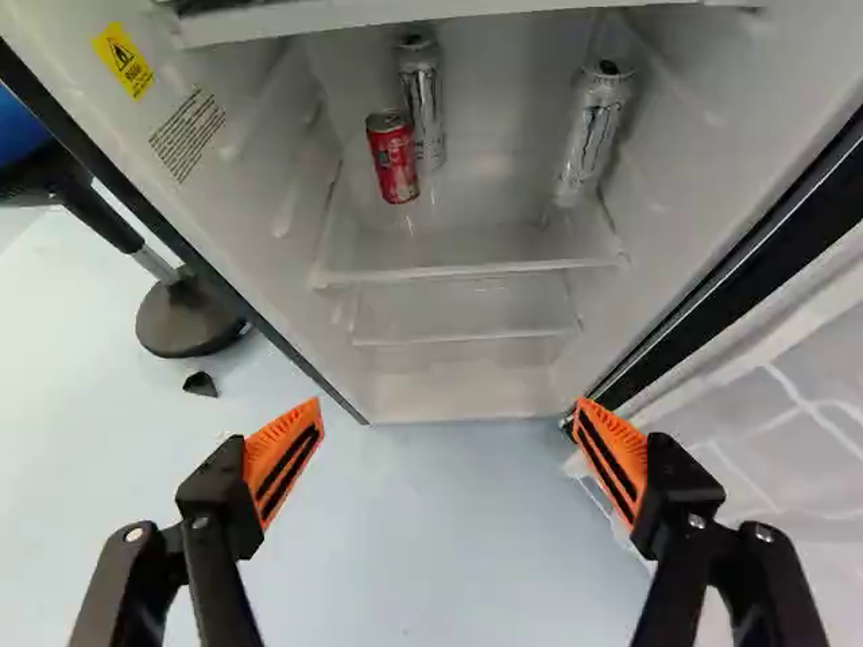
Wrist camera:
The physical width of the short red can at 394,158 comes out to 55 mm.
Comparing the short red can at 394,158 with the fridge, the object at greater depth is the short red can.
